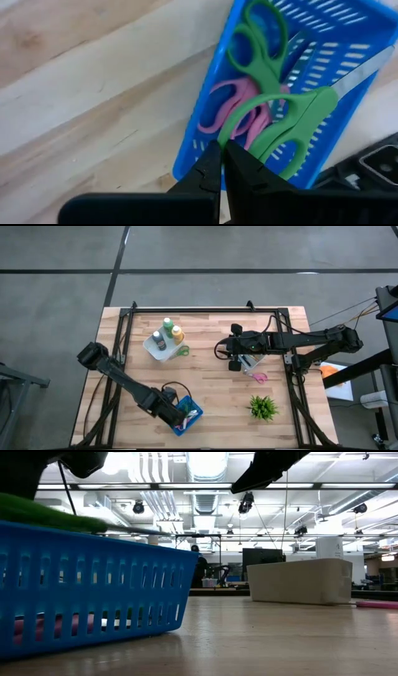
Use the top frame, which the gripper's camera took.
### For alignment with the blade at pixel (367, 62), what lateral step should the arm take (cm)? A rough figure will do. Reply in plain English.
Estimate: 9 cm right.

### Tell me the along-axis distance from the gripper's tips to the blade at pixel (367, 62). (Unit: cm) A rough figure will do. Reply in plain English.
The blade at pixel (367, 62) is 3 cm ahead.

